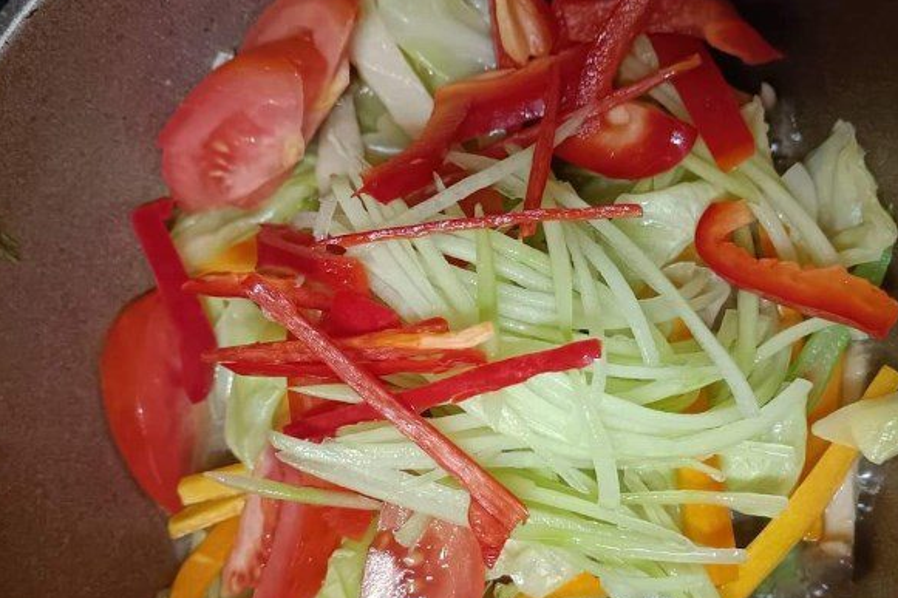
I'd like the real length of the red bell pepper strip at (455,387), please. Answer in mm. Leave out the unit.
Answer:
69
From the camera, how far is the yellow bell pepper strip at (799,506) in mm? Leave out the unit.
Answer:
310
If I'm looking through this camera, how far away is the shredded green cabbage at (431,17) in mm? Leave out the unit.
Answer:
333
